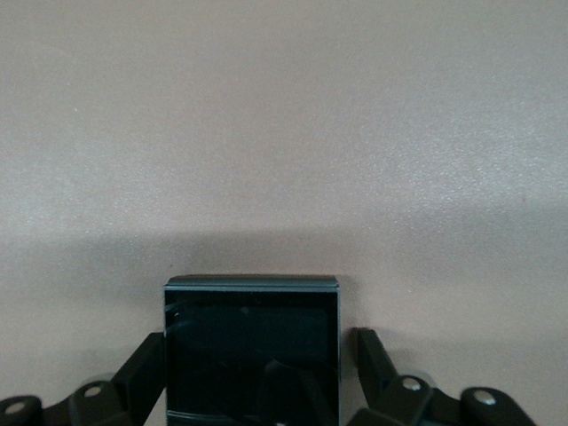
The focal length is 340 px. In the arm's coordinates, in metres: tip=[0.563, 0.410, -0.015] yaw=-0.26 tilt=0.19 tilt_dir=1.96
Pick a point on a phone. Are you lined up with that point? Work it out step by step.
Phone: pixel (250, 351)
Going straight down, the gripper lands at: (263, 339)
Offset right in the image ≈ 0.001 m
Offset up in the image ≈ 0.005 m (as if seen from straight overhead; perspective puts the point's pixel below the landing spot)
Image right, in the arm's axes = (cos(yaw), sin(yaw)) = (cos(-0.26), sin(-0.26)) = (0.966, -0.257)
Image up, in the arm's axes = (-sin(yaw), cos(yaw)) = (0.257, 0.966)
Move = offset right · image right + offset up · image up = 0.001 · (0.966, -0.257) + 0.005 · (0.257, 0.966) = (0.002, 0.005) m
Target = tip + move = (0.563, 0.410) + (0.002, 0.005) = (0.565, 0.415) m
Length of the move = √(0.002² + 0.005²) = 0.005 m
Lined up (within 0.02 m)? 0.005 < 0.02, so yes
